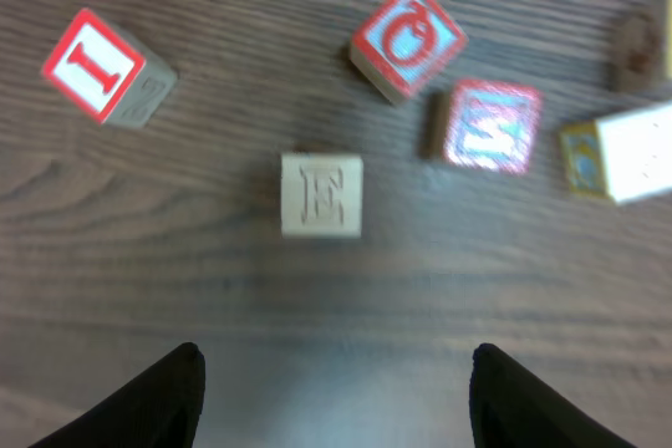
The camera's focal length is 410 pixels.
Pointing the fingers straight at the yellow-faced cube located at x=632, y=149 calls for a shift of 108 mm to the right and 33 mm up.
Measured from the camera, the yellow-faced cube located at x=632, y=149 is 143 mm away.
In the tool frame, the up-or-down offset from the tool line to the pale block located at x=322, y=178 is 22 mm up.
